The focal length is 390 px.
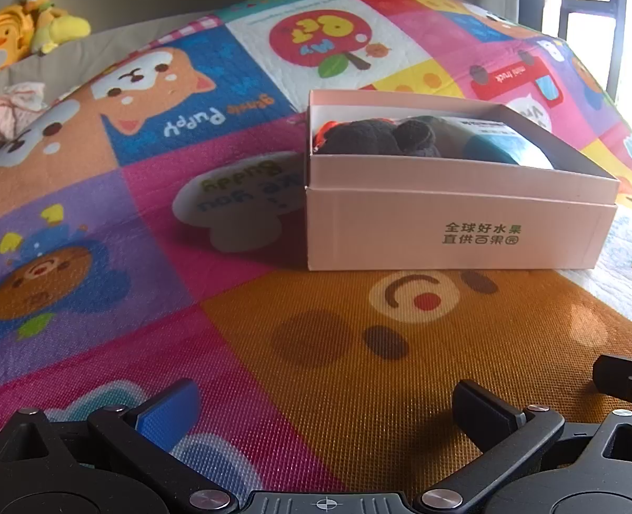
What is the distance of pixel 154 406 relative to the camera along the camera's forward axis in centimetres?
10.3

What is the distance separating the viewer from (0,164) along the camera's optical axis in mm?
303

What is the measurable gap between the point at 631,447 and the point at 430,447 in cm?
8.0

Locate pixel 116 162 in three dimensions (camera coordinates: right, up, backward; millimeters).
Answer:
(-182, 89, -322)

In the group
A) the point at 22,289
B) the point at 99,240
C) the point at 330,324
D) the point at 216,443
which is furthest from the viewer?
the point at 99,240

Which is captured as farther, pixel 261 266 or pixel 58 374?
pixel 261 266

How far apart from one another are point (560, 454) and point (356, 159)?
15.3 cm

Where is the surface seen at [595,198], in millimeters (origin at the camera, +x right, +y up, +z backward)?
(167, 39, -192)

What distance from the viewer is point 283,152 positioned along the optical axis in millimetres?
364

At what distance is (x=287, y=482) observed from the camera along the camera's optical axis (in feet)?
0.399

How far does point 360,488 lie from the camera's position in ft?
0.389

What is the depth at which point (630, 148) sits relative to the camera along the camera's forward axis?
18.07 inches

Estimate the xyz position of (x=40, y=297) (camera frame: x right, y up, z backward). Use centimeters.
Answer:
(-17.9, -2.2, -21.0)

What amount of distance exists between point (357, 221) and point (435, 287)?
57 mm

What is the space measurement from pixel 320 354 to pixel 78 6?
1445mm

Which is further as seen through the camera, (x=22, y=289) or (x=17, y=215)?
(x=17, y=215)

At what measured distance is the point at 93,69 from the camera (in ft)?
3.047

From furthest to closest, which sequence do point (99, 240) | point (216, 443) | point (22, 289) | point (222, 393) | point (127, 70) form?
point (127, 70) > point (99, 240) > point (22, 289) > point (222, 393) > point (216, 443)

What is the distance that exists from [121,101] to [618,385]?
0.460m

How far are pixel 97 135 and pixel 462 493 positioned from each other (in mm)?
399

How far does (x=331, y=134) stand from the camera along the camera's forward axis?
21.4 cm

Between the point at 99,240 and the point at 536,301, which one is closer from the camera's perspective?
the point at 536,301

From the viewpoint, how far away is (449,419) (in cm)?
14.1
